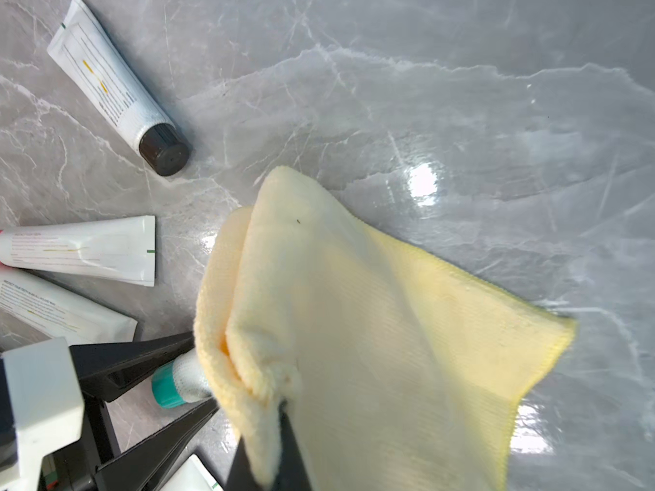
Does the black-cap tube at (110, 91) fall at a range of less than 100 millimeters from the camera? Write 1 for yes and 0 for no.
0
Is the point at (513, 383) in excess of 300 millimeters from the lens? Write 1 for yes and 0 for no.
0
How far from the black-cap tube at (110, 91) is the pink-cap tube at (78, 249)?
112 millimeters
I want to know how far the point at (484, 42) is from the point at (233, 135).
149 millimeters
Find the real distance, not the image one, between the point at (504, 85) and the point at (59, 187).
326 millimeters
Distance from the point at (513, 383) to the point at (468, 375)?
20 millimeters
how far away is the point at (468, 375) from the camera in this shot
191 millimeters
